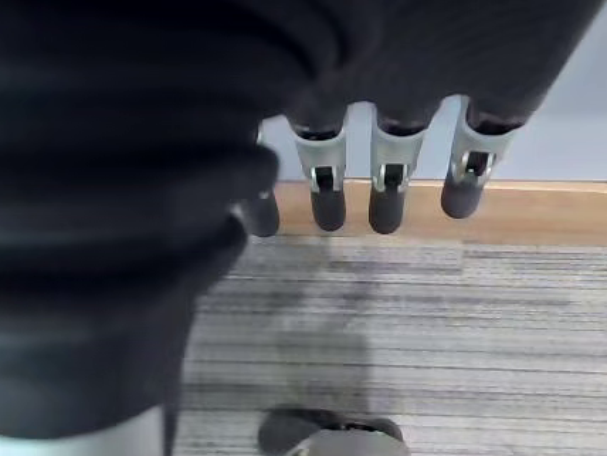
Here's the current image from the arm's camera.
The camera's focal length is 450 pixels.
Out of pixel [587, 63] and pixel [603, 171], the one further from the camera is pixel [603, 171].
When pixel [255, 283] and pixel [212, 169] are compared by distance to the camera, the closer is pixel [212, 169].
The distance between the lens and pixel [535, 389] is 56.3 cm.
